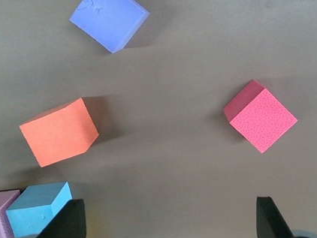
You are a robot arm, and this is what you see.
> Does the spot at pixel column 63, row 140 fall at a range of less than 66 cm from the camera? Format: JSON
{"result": true}
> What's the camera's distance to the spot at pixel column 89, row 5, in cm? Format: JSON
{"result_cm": 32}
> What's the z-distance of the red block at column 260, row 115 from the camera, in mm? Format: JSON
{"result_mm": 340}
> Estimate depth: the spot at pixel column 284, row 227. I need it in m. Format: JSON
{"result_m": 0.12}
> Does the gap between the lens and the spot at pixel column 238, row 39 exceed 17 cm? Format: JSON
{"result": true}
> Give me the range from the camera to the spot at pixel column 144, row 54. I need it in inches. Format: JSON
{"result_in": 15}
